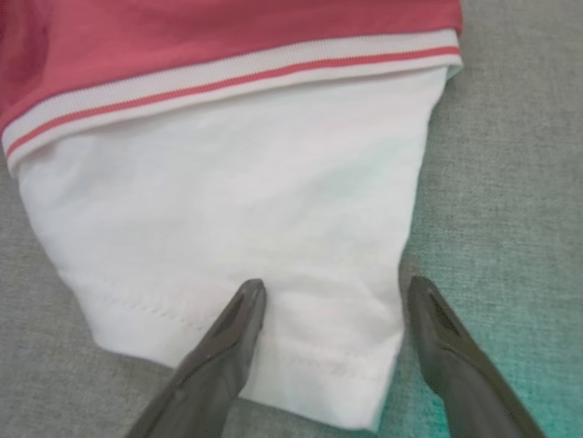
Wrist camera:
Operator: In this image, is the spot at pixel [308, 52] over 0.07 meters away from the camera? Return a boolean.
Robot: true
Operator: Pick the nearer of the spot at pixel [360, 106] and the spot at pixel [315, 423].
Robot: the spot at pixel [315, 423]
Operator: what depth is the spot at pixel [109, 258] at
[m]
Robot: 0.106 meters
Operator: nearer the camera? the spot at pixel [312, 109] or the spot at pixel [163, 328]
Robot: the spot at pixel [163, 328]
